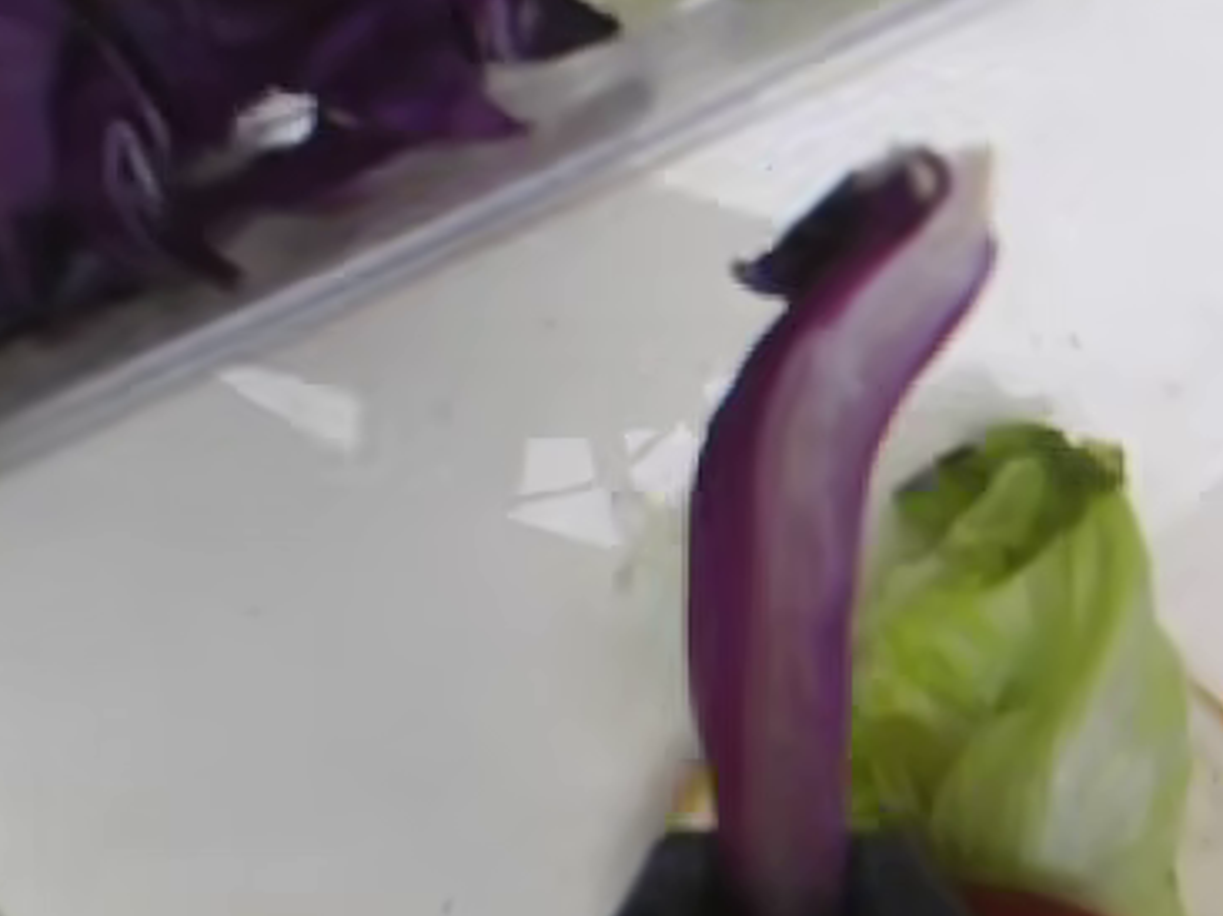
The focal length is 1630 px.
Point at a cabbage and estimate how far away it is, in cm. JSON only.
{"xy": [1020, 683], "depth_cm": 20.0}
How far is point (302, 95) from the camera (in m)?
0.16
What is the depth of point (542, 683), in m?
0.21
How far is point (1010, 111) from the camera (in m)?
0.20
